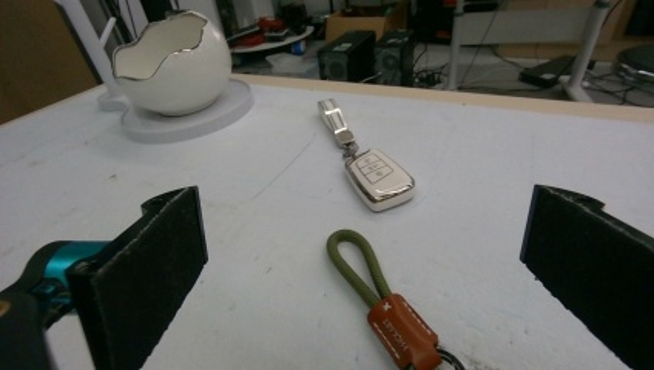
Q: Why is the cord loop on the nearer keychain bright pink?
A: The cord loop isn't pink; it is olive green.
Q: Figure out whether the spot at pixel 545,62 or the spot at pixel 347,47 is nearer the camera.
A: the spot at pixel 347,47
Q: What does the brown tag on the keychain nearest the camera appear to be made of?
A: It appears to be made of leather.
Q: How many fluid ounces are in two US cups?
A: Two US cups contain 16 US fluid ounces.
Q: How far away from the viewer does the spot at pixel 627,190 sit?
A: 0.241 meters
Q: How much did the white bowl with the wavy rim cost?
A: The photo can't tell us that.
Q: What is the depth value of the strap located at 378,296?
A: 0.194 meters
